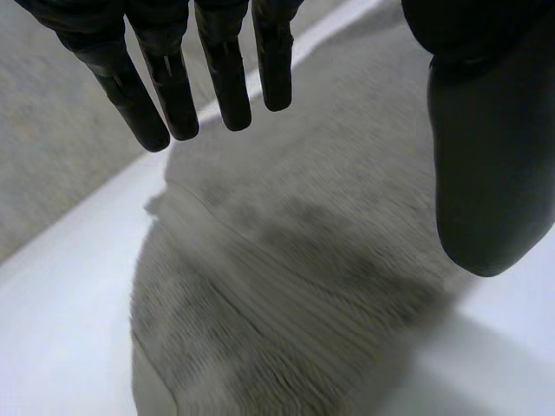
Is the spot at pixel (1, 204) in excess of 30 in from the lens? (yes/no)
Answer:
no
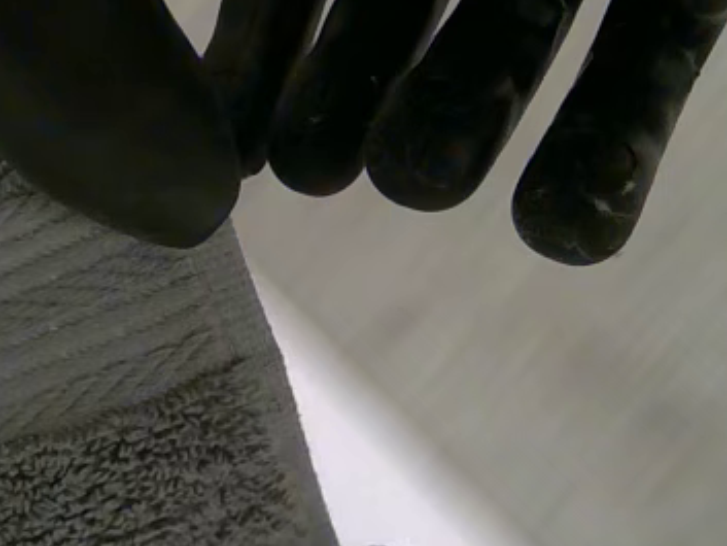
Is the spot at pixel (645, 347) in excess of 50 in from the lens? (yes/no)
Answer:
no
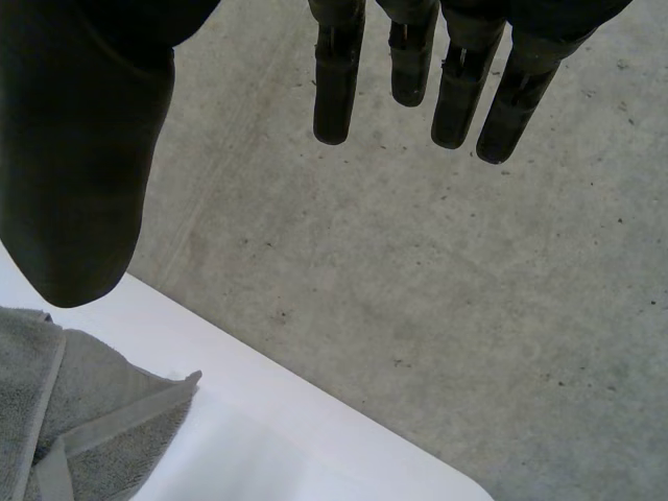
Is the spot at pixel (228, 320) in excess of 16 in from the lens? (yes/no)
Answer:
yes
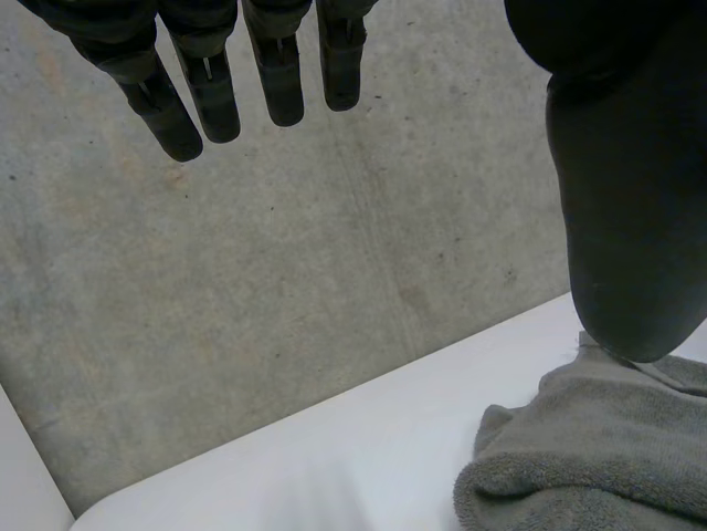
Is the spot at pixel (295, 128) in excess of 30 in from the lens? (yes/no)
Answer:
no
